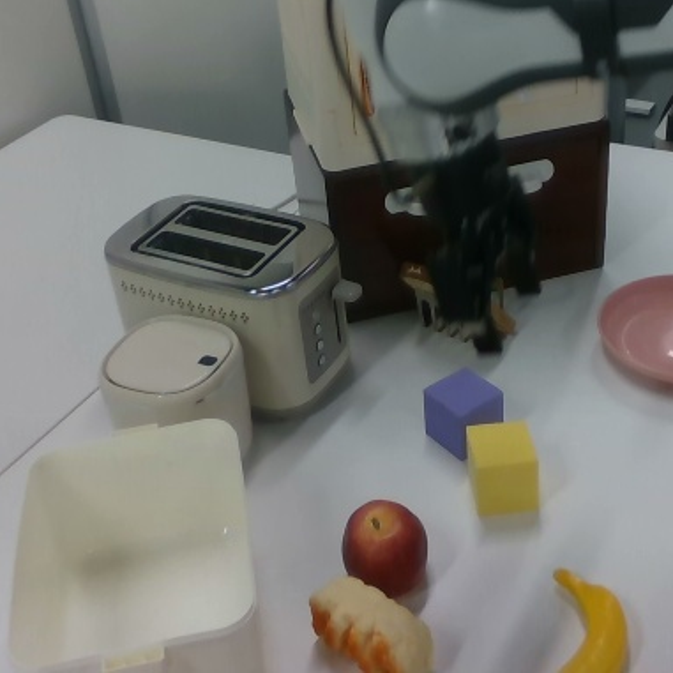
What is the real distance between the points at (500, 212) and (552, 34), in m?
0.259
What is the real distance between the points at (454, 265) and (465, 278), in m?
0.016
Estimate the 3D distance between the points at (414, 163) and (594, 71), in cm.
23.6
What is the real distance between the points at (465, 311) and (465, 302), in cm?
0.8
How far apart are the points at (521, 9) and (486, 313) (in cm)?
28.5
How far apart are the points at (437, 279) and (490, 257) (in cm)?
5.0
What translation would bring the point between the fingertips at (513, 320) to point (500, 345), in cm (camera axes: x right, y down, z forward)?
-1.6, 1.7, -4.3
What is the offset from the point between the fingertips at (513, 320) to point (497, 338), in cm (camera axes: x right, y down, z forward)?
-1.9, 1.1, -4.7
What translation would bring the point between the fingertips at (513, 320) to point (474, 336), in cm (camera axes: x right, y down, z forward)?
-3.7, 0.9, -4.7
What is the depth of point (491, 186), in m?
0.820
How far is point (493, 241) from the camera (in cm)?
84.3
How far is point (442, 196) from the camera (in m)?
0.821
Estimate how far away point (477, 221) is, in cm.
84.3
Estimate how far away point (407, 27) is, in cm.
65.1
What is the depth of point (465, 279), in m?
0.816
